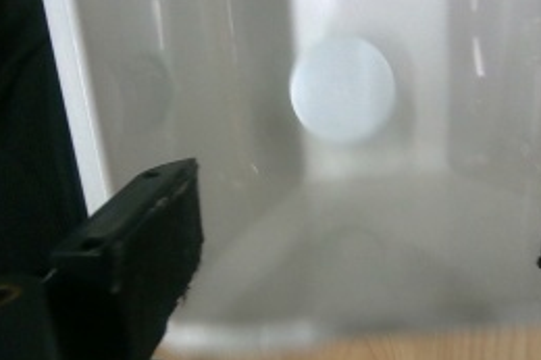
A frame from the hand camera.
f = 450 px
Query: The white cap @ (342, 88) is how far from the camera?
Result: approx. 9 inches
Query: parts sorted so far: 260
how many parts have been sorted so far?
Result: 260 parts
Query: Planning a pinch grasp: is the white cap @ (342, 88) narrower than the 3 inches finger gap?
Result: yes
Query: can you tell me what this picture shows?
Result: a blurry close-up of a pale, shiny plastic-looking bin with a round whitish disc in it, and a black gripper finger at the lower left.
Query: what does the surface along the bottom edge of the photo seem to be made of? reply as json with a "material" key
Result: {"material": "wood"}
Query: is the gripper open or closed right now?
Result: looks open
